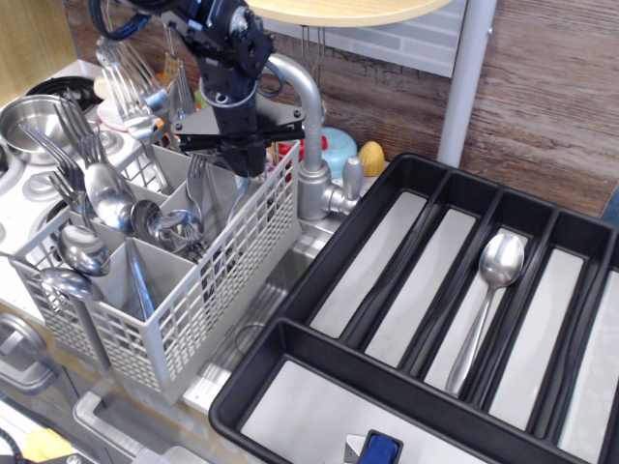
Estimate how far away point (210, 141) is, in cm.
46.6
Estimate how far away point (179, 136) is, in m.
0.462
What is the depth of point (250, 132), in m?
0.450
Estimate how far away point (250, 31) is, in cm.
36.3
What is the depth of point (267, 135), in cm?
46.7
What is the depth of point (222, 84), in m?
0.397
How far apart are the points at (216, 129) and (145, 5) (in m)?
0.174
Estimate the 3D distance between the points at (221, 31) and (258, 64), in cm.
6.5
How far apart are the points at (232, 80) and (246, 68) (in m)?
0.016
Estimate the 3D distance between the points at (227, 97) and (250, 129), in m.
0.044
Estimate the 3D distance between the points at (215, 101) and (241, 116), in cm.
3.1
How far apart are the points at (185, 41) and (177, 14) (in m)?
0.073
